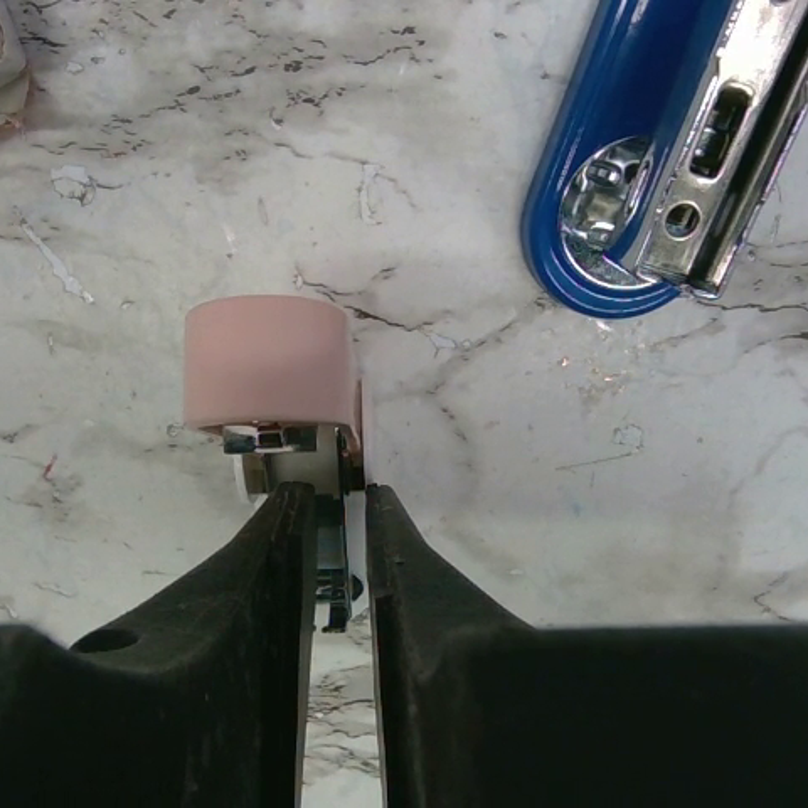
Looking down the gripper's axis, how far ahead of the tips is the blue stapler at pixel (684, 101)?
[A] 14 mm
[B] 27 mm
[B] 27 mm
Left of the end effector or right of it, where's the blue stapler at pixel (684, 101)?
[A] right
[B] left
[A] right
